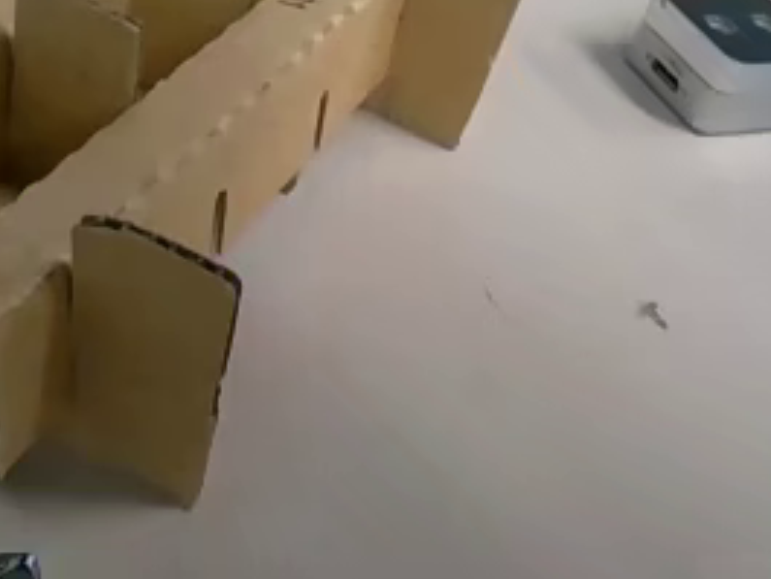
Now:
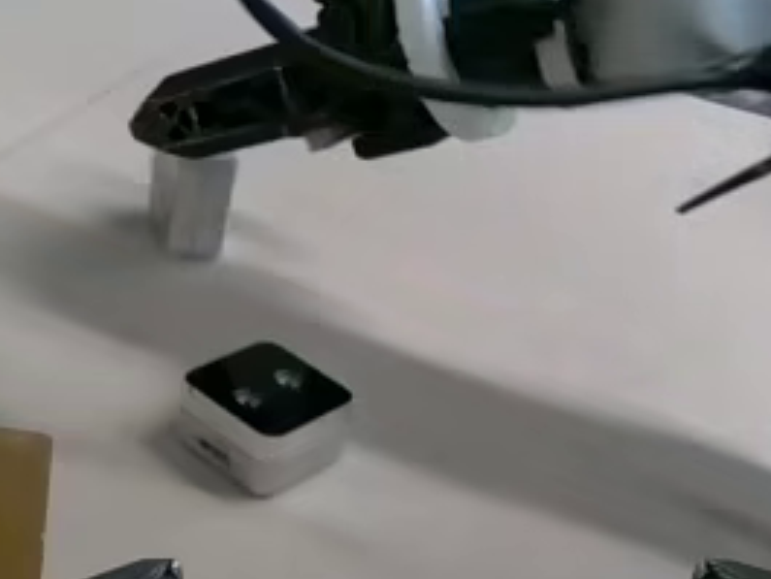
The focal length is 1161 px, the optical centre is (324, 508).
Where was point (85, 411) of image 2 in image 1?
[543, 9]
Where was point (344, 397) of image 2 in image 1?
out of view
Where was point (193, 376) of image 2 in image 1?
out of view
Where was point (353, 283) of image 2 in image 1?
out of view
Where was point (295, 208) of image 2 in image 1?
out of view
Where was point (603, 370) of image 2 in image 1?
out of view
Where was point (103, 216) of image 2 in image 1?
out of view
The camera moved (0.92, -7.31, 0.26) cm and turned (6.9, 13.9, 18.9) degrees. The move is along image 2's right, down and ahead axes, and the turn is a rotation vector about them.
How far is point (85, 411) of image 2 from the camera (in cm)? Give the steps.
Match in image 1: (543, 9)
Lens distortion: small
Without the rotation = (543, 9) rotated by (-6.9, -13.9, -18.9) degrees = (117, 169)
Shift in y = 169 - 411 = -242 px
Pixels from centre = 169 - 508 = -339 px
Depth = (focal length * move down - pixels from centre * move ahead) / shift = (1161 * (-7.31) - (-339) * 0.26) / (-242) = (-8486.91 - (-88.14)) / (-242) = -8398.77 / (-242) = 34.7 cm
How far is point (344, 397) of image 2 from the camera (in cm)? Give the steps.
Match in image 1: out of view, so can't triangulate
Estimated depth ~ 33.8 cm
